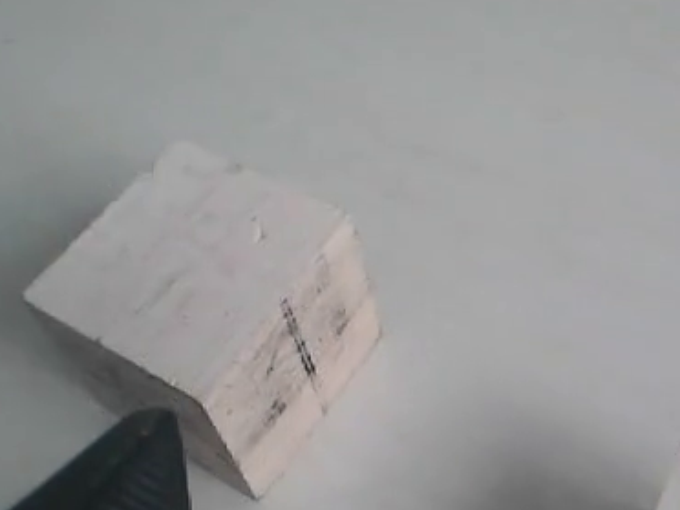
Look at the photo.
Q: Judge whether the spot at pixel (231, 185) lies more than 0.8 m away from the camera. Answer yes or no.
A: no
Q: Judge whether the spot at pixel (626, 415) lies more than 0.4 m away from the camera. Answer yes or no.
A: no
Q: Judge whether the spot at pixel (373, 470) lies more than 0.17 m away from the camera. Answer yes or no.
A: yes
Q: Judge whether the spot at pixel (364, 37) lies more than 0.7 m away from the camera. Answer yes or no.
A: no
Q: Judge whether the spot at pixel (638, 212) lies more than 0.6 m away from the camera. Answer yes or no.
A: no
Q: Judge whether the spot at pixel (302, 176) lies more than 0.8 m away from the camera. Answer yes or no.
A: no
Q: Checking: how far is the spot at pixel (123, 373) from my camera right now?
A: ~0.30 m
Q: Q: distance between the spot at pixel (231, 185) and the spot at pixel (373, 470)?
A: ~0.11 m
